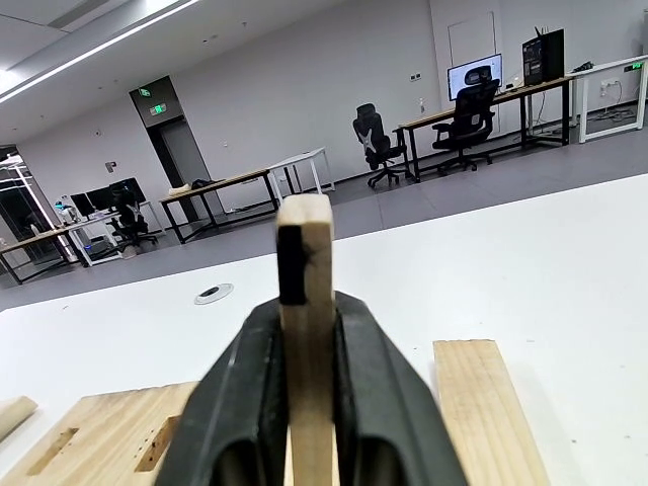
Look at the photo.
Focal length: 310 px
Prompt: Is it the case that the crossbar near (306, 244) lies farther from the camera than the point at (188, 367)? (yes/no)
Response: no

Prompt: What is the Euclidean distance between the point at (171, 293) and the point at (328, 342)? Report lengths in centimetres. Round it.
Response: 45

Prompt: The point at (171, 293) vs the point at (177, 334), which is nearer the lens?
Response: point at (177, 334)

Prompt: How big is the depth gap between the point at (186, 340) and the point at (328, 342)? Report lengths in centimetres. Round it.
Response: 26

